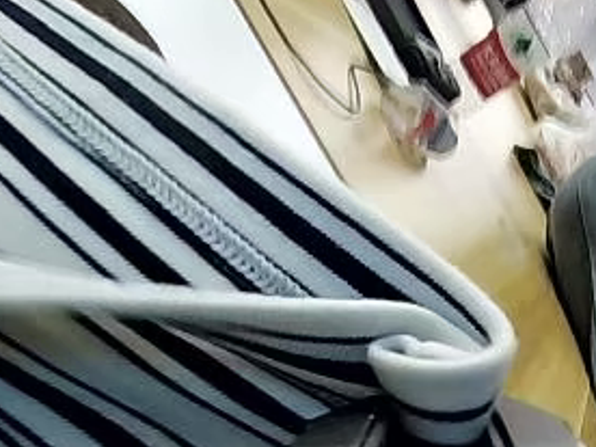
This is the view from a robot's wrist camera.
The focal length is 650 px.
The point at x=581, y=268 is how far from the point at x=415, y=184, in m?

It's about 0.327 metres.

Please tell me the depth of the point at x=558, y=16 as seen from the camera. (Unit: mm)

Approximately 720 millimetres.

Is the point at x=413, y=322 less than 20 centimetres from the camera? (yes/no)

Yes.

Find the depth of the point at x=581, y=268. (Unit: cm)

Roughly 70.7 centimetres from the viewpoint.

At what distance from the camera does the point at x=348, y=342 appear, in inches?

Somewhere near 3.5 inches.

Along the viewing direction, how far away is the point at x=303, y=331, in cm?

Looks like 9.0 centimetres.

